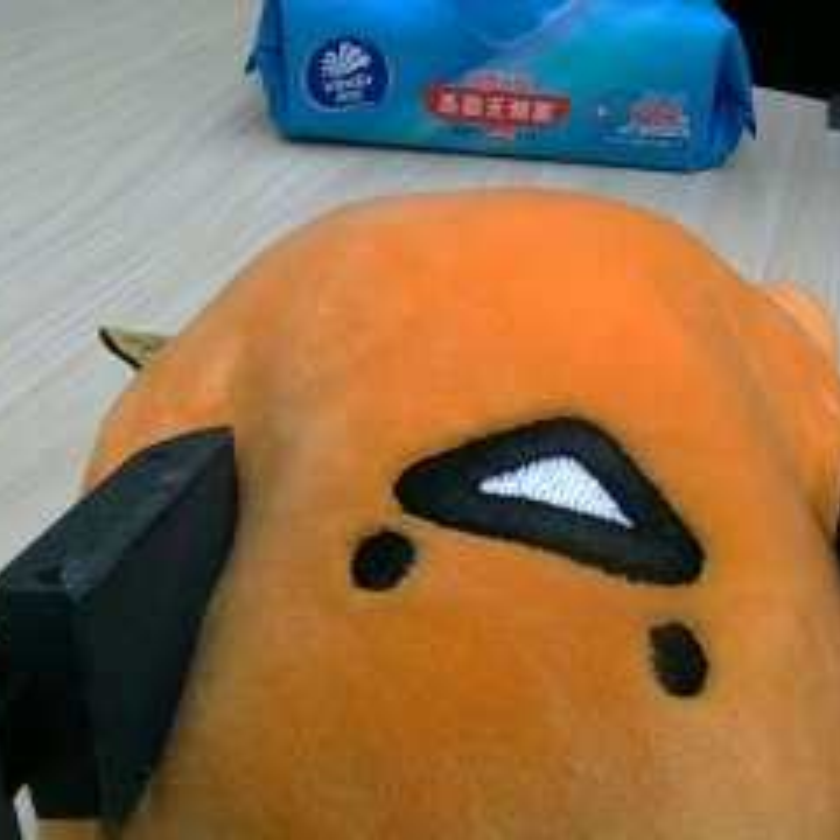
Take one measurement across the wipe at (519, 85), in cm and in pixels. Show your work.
Real size: about 20.1 cm
Edges: (264, 85), (750, 85)
Size in the image = 750 - 264 = 486 px
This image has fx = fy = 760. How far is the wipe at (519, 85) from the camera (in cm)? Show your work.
Depth = focal length * real size / size in the image = 760 * 20.1 / 486 = 31.4 cm
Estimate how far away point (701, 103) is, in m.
0.311
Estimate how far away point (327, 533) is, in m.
0.079
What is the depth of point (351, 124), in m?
0.318
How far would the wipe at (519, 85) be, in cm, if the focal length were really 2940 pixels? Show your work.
Depth = focal length * real size / size in the image = 2940 * 20.1 / 486 = 121.6 cm
